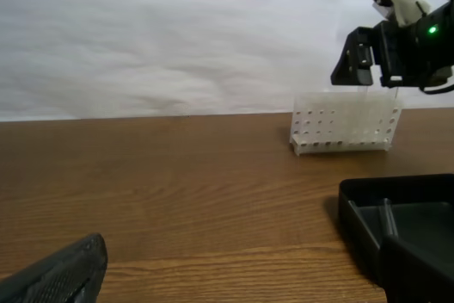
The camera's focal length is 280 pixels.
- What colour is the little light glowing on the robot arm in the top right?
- The little light is green.
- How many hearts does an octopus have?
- Three hearts
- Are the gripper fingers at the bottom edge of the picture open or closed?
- Open, spread wide apart
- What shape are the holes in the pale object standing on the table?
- Round
- Longest side of the rack near (347, 122) — how long? Tell me briefly.
- around 188 mm
- What distance is the rack near (347, 122) from the camera at? Answer in a sentence.
- It's 477 mm away.
- Tell me if the rack near (347, 122) is wider than 48 mm.
- yes
